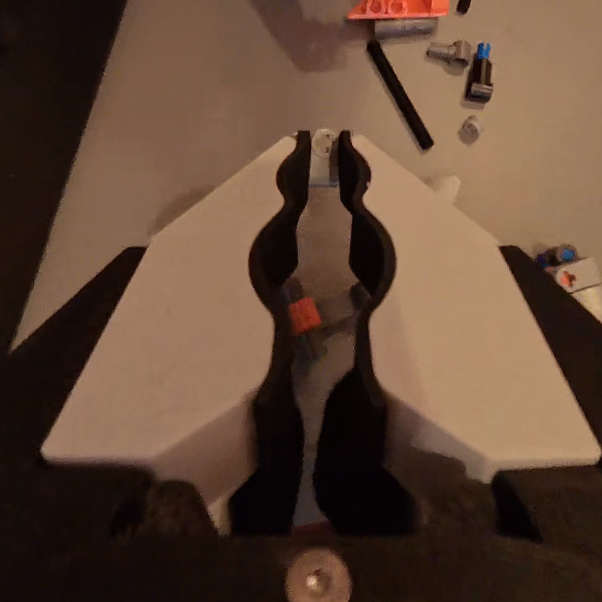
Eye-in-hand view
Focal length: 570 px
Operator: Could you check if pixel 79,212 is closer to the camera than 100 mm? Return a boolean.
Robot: false
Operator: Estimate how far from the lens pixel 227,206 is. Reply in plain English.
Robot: Its depth is about 103 mm.
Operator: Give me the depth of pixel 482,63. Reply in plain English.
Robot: I'd say 194 mm.
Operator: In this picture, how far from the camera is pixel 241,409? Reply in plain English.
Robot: Pixel 241,409 sits about 73 mm away.
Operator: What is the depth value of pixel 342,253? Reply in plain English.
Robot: Pixel 342,253 sits about 189 mm away.
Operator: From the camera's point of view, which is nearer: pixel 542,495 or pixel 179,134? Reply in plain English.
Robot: Pixel 542,495, by the look of it.
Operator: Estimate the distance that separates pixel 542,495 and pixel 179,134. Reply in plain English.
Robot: Just about 166 mm.
